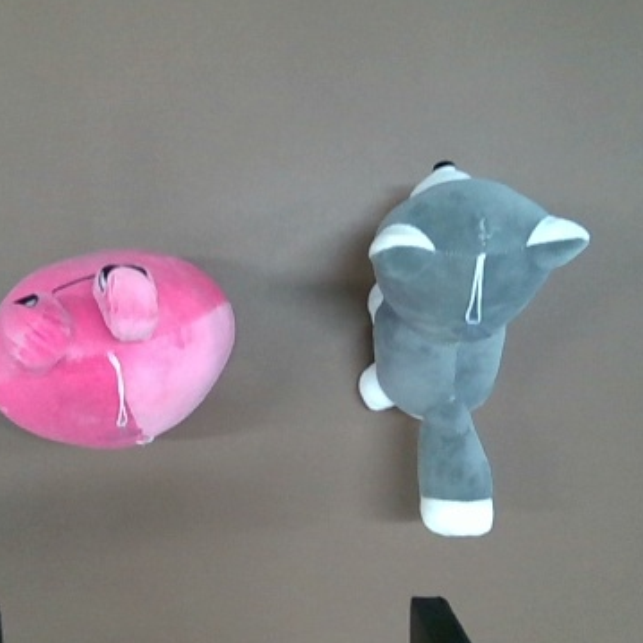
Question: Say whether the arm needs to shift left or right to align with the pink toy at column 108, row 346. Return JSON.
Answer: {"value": "left"}

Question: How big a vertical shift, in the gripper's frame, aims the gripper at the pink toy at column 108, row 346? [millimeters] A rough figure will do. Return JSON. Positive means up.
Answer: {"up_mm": 35}

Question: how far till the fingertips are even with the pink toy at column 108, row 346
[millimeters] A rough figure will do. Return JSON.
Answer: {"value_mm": 285}

